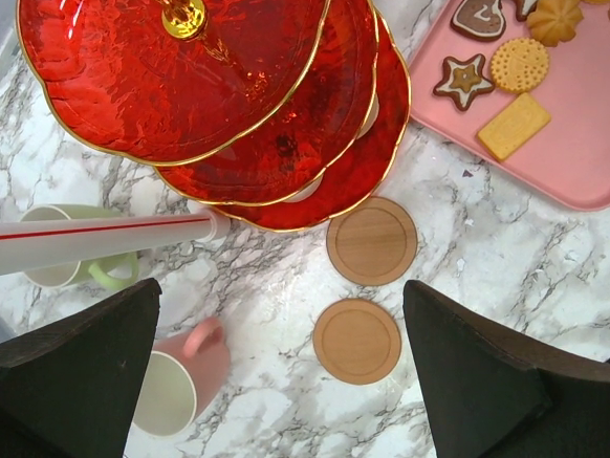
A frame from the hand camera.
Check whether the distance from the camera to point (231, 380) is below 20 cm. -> no
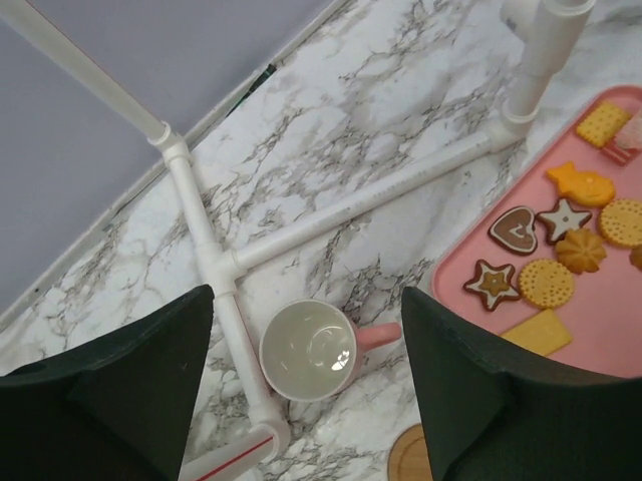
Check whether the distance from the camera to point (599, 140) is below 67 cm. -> yes
